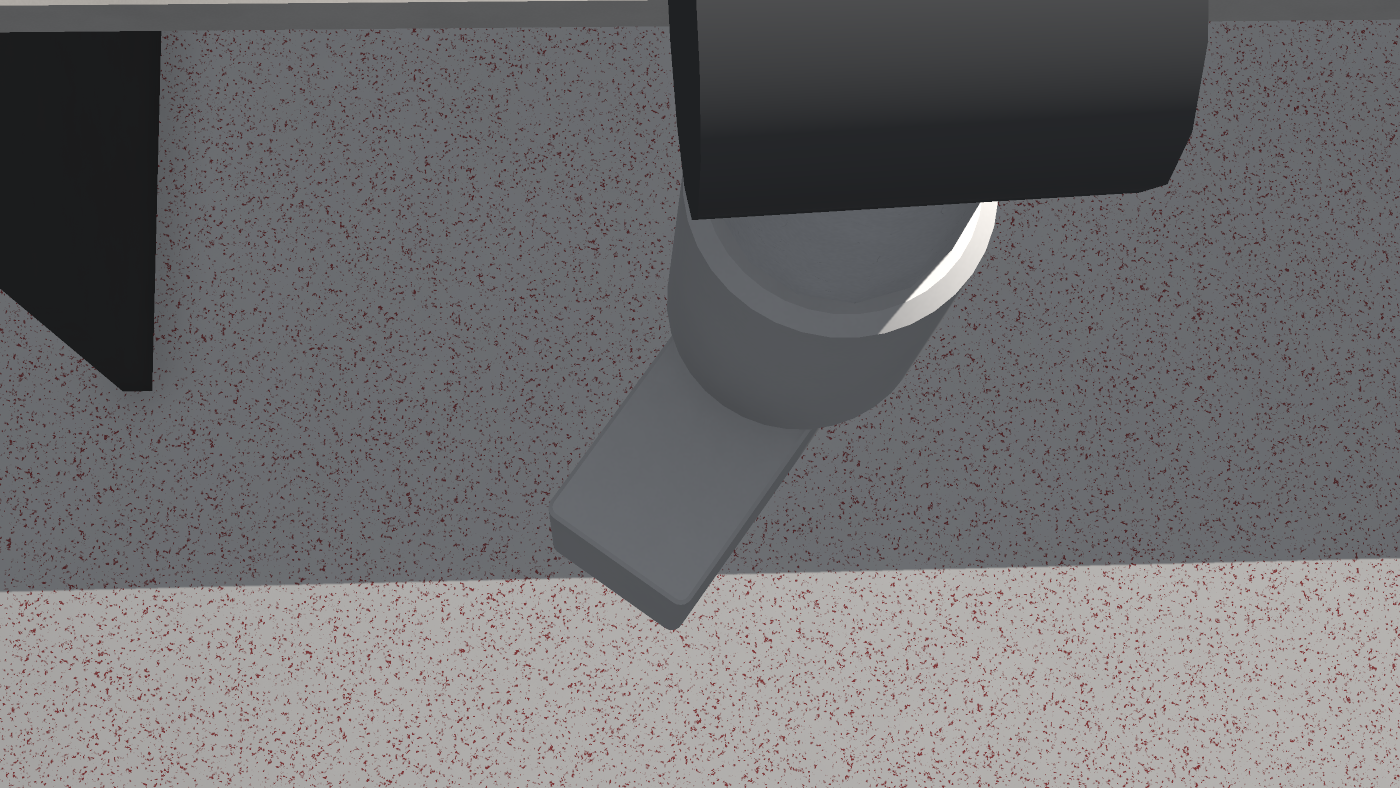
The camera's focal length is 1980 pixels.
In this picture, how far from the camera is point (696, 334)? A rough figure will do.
Close to 14 inches.
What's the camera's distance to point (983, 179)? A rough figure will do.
Close to 9 inches.
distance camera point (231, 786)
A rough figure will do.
52 inches or so.
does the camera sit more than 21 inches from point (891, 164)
no
